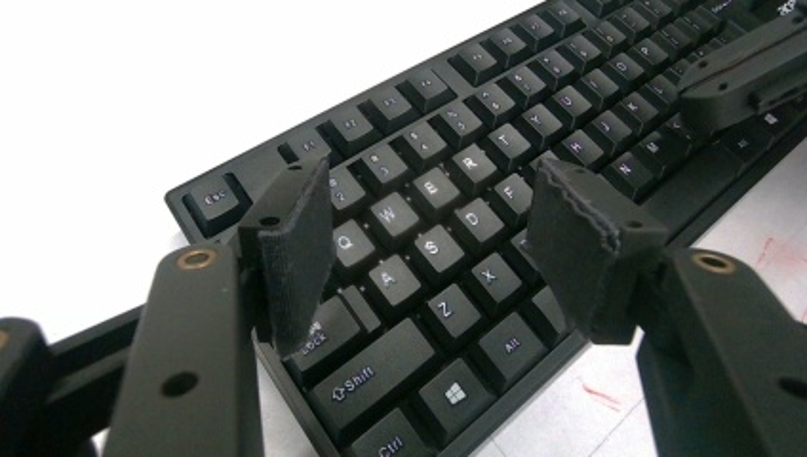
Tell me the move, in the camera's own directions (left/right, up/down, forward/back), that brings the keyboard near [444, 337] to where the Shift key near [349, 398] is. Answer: left by 2.9 cm / down by 1.5 cm / back by 1.2 cm
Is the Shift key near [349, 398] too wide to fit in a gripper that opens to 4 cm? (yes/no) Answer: no
